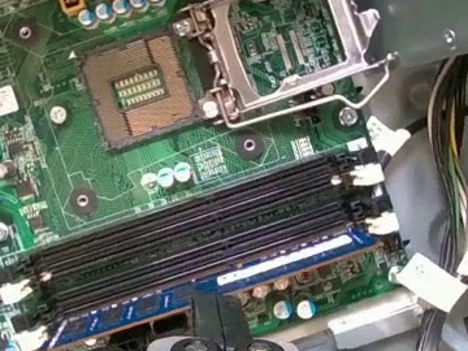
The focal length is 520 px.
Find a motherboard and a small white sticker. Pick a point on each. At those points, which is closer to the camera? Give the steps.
Motherboard: pixel (63, 98), depth ≈ 21.9 cm
Small white sticker: pixel (423, 277), depth ≈ 19.2 cm
Compare the depths: 19.2 < 21.9
Closer to the camera: small white sticker
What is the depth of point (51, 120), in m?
0.220
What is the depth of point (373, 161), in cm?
20.1
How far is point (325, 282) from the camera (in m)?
0.223
